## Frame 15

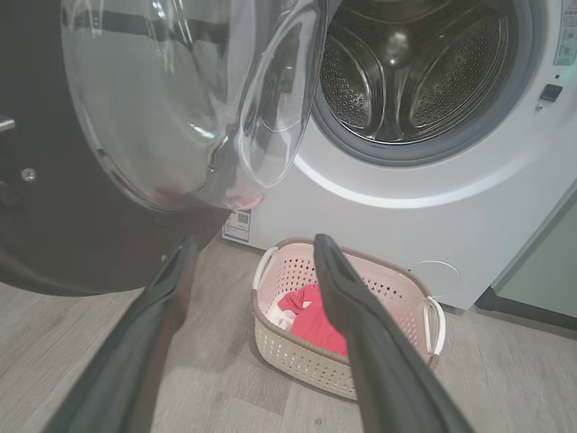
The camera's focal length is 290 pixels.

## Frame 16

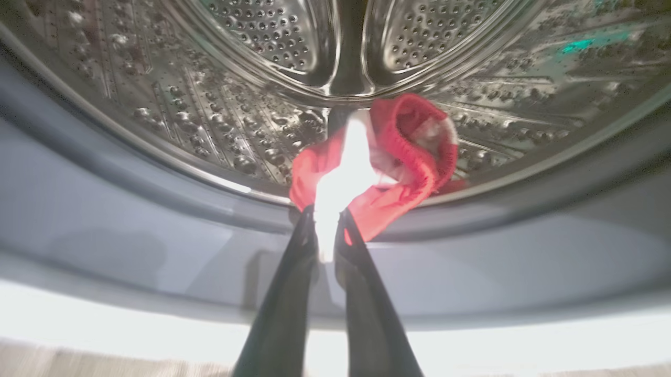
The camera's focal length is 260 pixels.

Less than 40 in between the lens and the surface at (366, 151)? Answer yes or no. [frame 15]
yes
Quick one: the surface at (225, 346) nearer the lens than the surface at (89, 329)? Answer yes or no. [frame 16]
no
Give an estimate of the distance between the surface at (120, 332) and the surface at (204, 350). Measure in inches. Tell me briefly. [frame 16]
2.4 in or so.
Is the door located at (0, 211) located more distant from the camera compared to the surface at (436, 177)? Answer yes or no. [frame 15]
no
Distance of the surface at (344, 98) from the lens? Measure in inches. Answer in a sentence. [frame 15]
That's 22.0 in.
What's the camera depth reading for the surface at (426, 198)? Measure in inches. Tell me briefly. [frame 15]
Depth: 23.2 in.
